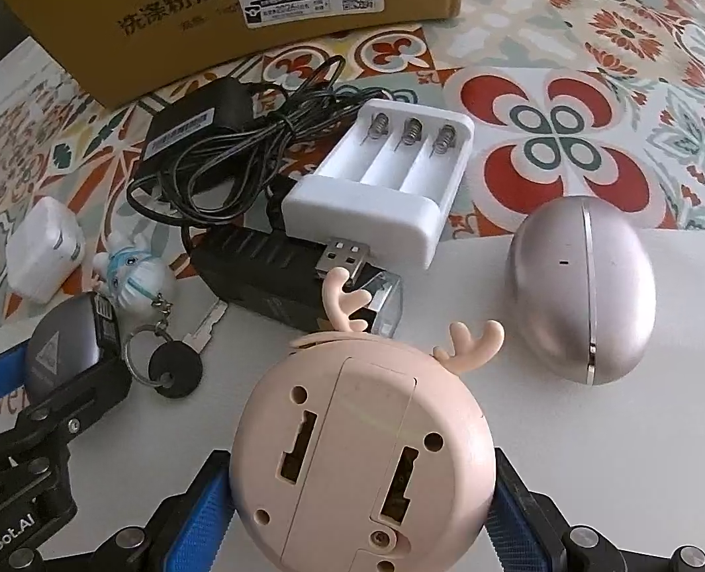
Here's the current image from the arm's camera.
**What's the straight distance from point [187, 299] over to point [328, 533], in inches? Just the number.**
4.4

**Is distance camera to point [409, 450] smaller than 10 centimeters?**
yes

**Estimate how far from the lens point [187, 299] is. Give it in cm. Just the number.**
16.0

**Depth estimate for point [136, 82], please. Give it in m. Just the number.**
0.209

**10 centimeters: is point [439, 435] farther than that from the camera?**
no

